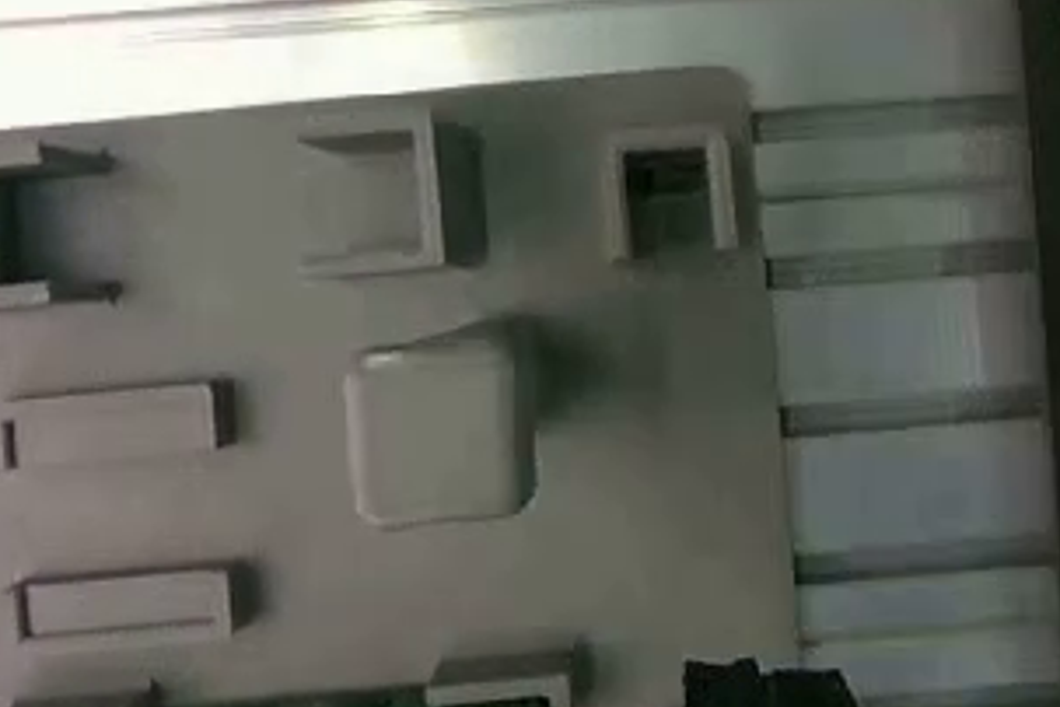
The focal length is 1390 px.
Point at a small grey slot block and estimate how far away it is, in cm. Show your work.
Location: (173, 421)
Edge pixels: (6, 434), (223, 417)
Span in the image = sqrt((223 - 6)^2 + (434 - 417)^2) = 218 px
Physical span: about 5.6 cm
Distance = focal length * physical span / span in the image = 1390 * 5.6 / 218 = 35.7 cm
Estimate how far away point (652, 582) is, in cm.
36.2
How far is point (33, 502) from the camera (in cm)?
35.8
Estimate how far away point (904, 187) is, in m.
0.37
